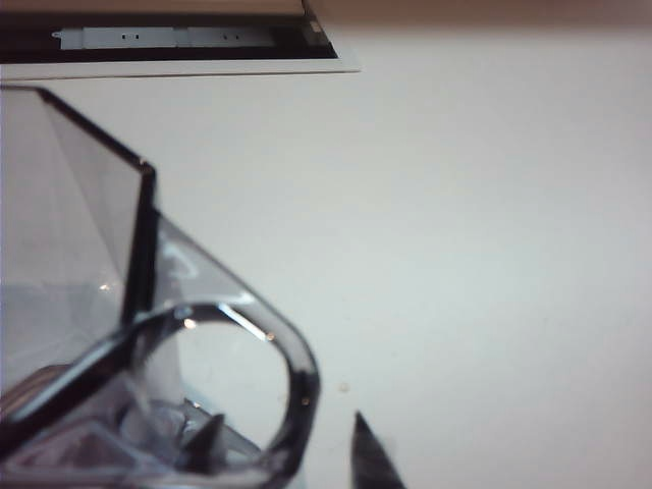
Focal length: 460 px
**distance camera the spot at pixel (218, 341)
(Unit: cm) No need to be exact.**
17 cm

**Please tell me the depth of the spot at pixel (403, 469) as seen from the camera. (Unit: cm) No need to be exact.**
16 cm

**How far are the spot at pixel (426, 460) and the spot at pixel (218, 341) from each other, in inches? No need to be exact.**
3 in

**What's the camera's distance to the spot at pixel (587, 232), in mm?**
243 mm

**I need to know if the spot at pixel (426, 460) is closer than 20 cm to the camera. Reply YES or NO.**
YES

